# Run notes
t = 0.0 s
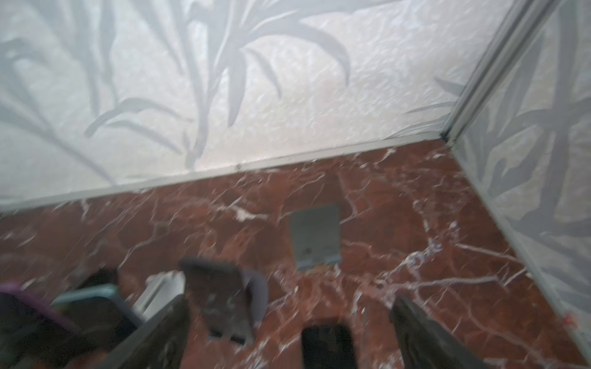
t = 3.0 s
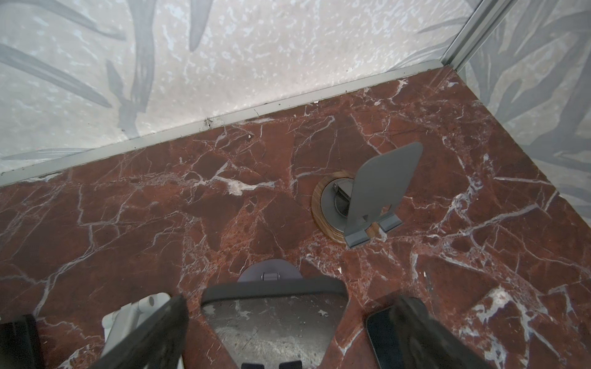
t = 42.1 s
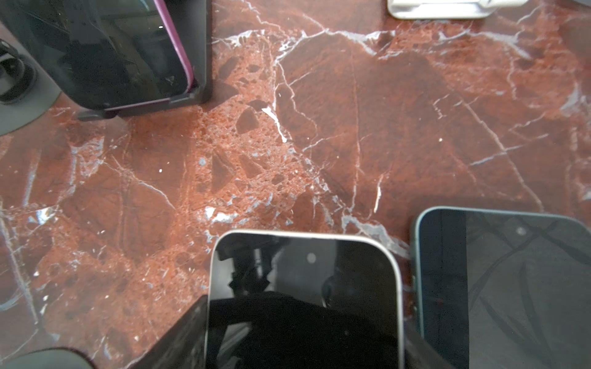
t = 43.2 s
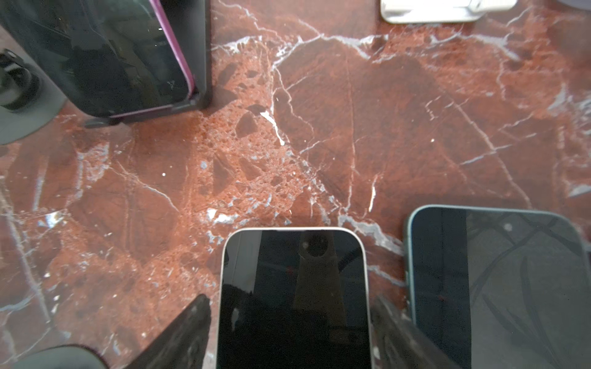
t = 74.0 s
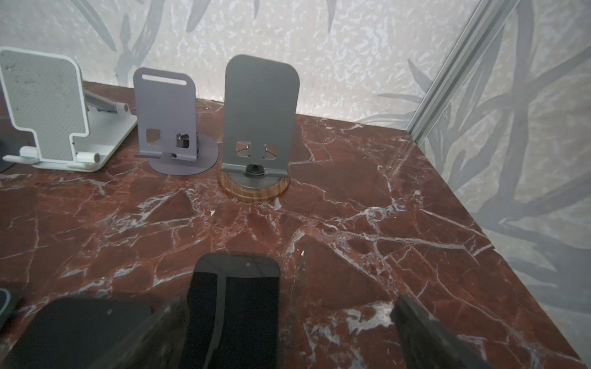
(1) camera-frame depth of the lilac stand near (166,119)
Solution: roughly 0.217 m
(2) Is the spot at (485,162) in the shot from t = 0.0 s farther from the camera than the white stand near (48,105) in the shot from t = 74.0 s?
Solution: yes
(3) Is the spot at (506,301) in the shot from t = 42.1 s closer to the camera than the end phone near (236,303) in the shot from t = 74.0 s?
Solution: yes
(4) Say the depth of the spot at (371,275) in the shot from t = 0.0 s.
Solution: roughly 0.329 m
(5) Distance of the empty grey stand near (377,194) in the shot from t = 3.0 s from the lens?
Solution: roughly 0.195 m
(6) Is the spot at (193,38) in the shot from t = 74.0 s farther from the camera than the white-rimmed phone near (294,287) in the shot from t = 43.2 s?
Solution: yes
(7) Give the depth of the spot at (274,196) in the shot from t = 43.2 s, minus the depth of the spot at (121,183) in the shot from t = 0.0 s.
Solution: -0.402 m
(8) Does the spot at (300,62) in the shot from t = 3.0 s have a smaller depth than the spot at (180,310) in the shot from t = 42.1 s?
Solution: no
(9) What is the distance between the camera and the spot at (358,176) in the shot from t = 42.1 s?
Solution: roughly 0.116 m
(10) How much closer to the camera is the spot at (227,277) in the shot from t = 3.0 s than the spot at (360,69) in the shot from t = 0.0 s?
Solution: 0.114 m
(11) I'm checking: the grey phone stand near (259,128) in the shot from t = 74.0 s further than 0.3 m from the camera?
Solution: no
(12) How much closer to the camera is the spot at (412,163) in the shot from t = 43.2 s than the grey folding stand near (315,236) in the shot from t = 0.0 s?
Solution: 0.170 m
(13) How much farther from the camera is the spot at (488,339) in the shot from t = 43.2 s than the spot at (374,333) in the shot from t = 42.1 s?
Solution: 0.023 m
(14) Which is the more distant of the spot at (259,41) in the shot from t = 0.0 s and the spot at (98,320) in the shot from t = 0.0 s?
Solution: the spot at (259,41) in the shot from t = 0.0 s
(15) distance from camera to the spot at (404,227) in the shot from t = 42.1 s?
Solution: roughly 0.106 m
